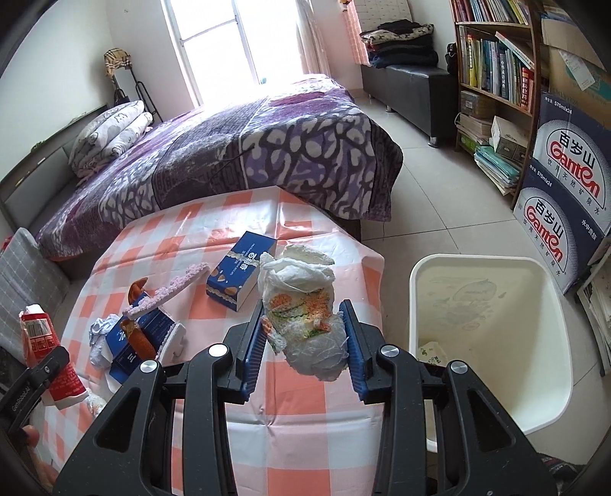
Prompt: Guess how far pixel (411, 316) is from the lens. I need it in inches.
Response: roughly 8.4 in

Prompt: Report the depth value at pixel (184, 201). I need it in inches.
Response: roughly 19.7 in

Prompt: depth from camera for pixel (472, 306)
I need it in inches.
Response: roughly 11.7 in

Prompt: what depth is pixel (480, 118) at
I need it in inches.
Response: roughly 26.5 in

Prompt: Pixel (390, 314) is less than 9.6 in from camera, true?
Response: no

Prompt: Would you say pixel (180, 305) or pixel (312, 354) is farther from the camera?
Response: pixel (180, 305)

